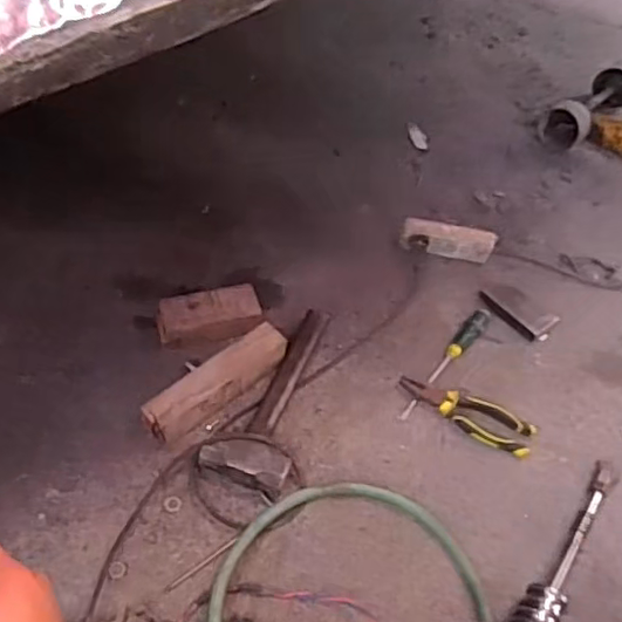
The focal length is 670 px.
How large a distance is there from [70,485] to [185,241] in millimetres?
452

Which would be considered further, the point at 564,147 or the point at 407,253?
the point at 564,147

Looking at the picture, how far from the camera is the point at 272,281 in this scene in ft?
3.61

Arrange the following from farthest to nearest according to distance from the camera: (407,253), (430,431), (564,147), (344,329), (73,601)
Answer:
(564,147)
(407,253)
(344,329)
(430,431)
(73,601)

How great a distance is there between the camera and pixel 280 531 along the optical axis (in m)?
0.83

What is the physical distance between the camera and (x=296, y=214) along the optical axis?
1.21 m

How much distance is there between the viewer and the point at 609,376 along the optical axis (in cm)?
106.7

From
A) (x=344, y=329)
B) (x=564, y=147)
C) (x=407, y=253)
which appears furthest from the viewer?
(x=564, y=147)

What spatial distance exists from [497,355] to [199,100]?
0.79m

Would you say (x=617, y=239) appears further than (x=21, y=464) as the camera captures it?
Yes

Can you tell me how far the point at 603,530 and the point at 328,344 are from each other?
44.2 cm

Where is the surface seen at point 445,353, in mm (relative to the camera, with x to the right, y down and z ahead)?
(200, 66, 1037)

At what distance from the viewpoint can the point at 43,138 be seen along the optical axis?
1182mm

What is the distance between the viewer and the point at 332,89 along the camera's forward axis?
4.795 ft

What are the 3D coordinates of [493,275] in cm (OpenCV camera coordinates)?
(29.9, -5.6, 115.7)

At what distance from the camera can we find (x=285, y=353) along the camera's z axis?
3.186ft

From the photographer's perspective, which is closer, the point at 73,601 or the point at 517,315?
the point at 73,601

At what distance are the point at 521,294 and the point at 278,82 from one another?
0.69 meters

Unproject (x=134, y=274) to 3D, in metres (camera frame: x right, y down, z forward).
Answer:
(-0.286, -0.057, 1.049)

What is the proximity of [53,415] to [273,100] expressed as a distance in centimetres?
83.2

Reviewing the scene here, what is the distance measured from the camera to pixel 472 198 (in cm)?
130.5

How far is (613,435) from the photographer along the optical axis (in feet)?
3.25

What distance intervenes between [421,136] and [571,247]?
37.3cm
